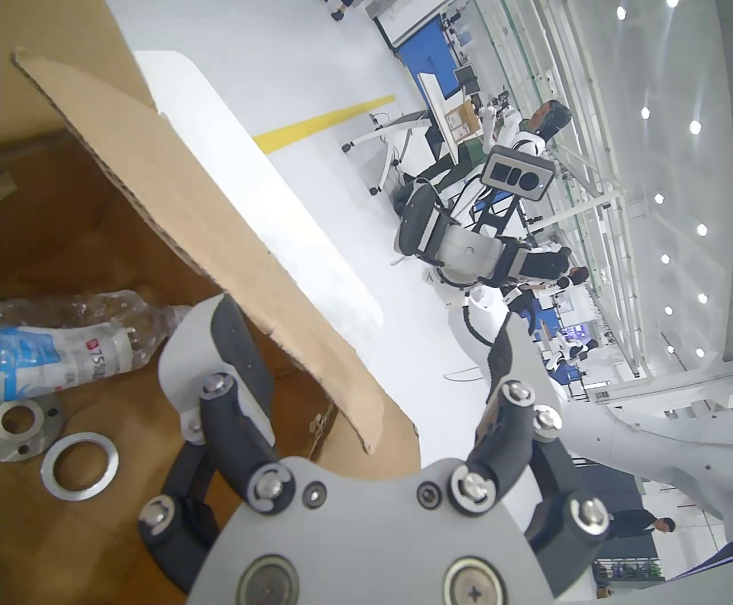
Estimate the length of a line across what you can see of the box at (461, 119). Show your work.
Physical size ≈ 24.3 cm
Opposite edges: (456, 108), (470, 136)
Apparent size = √((470 - 456)² + (136 - 108)²) = 31 px
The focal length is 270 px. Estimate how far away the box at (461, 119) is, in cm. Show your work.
Distance = focal length · physical size / apparent size = 270 · 24.3 / 31 = 211.6 cm
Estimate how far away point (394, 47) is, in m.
4.586
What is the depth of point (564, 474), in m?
0.073
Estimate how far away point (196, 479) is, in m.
0.074
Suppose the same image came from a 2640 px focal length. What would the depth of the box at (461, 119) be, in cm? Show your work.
Distance = focal length · physical size / apparent size = 2640 · 24.3 / 31 = 2069.4 cm
